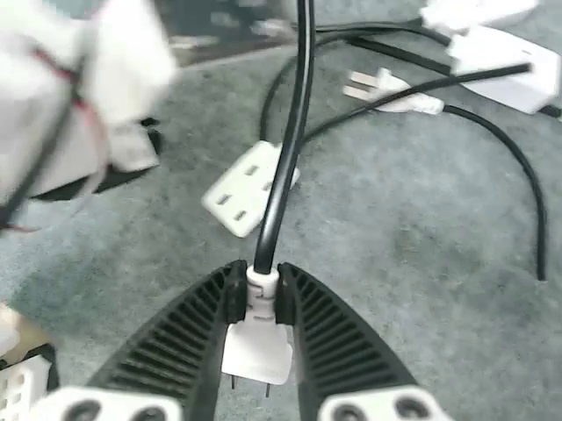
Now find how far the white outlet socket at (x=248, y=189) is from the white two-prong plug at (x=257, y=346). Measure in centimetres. Estimated: 9.4 centimetres.
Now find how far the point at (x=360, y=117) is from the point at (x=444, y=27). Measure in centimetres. Estimated: 6.5 centimetres.
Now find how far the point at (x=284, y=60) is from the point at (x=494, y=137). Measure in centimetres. Estimated: 12.9 centimetres.
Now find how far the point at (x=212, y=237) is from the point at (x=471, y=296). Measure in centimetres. Estimated: 15.1 centimetres.
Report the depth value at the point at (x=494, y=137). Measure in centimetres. The depth is 22.9 centimetres.
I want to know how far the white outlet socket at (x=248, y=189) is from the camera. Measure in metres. 0.209 metres.
